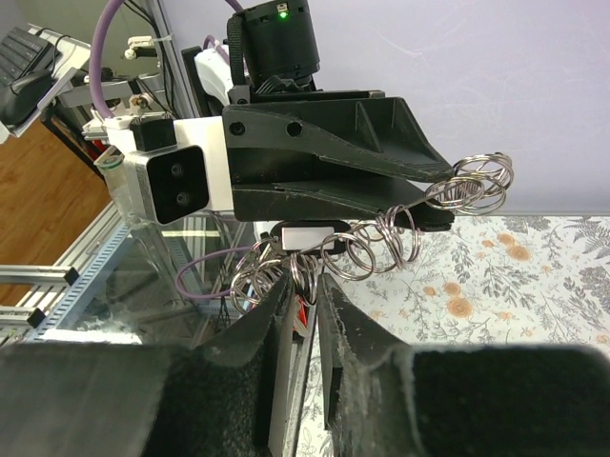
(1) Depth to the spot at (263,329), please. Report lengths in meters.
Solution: 0.088 meters
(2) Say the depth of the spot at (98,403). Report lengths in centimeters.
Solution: 3.1 centimeters
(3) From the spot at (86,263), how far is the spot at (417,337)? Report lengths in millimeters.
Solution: 696 millimeters
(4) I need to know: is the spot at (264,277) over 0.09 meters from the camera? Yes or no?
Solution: yes
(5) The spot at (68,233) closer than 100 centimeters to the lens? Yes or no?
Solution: no
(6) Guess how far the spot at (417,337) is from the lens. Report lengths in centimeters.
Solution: 57.6 centimeters
